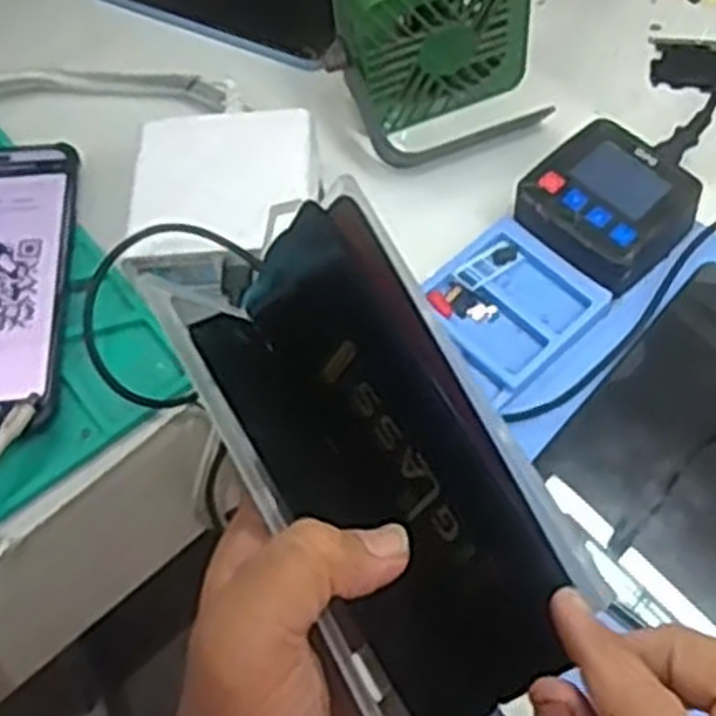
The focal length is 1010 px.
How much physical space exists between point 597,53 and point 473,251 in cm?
16.9

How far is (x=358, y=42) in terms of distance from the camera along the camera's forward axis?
0.493 metres

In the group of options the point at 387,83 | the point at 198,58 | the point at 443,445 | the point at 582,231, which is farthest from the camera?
the point at 198,58

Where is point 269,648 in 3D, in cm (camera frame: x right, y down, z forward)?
(-2.3, 7.9, 28.4)

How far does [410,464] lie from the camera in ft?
1.180

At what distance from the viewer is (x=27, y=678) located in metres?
0.536

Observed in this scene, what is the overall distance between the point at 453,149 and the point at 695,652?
1.053 ft

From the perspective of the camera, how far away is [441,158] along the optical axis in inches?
20.93

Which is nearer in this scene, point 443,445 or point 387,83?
point 443,445

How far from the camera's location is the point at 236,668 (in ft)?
0.921

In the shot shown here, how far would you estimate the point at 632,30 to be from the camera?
57.1 cm

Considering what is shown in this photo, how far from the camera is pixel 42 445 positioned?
1.537 feet

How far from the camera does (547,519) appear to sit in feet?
1.035

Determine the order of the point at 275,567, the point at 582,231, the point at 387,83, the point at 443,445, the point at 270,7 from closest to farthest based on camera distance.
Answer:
1. the point at 275,567
2. the point at 443,445
3. the point at 582,231
4. the point at 387,83
5. the point at 270,7

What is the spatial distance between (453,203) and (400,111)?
0.058m

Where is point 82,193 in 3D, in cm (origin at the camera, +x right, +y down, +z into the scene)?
(-14.1, -8.5, 52.8)

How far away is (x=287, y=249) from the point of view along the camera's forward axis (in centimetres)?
37.9

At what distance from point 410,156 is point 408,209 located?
3.0 centimetres

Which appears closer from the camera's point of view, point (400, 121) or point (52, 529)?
point (52, 529)

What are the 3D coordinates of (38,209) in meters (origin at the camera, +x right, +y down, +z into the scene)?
(-0.158, -0.075, 0.516)

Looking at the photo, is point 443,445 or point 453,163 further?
point 453,163

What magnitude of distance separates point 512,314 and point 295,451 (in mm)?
134

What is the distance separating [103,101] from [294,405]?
268mm
